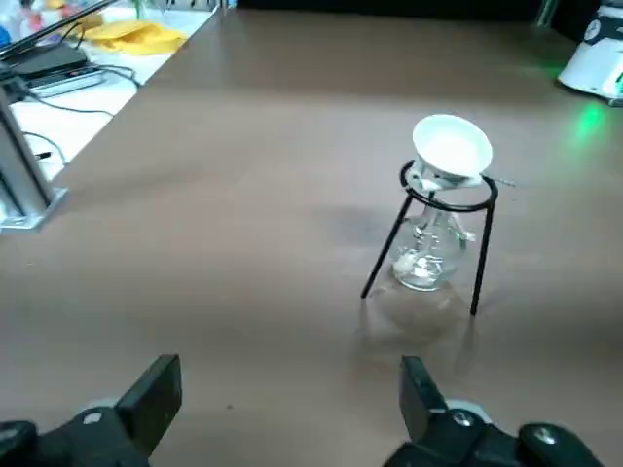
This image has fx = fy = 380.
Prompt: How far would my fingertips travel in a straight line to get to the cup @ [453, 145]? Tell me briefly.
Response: 0.231 meters away.

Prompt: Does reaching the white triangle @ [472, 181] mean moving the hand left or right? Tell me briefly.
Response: Right, I think.

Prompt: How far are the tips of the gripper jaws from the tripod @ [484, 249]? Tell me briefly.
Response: 0.252 meters, roughly.

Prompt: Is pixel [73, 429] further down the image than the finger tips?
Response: Yes.

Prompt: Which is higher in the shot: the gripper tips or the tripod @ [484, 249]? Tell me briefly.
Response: In the shot, the tripod @ [484, 249] appears higher than the gripper tips.

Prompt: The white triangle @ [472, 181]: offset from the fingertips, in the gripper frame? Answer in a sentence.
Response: Move the gripper 0.131 meters to the right, 0.077 meters up and 0.154 meters forward.

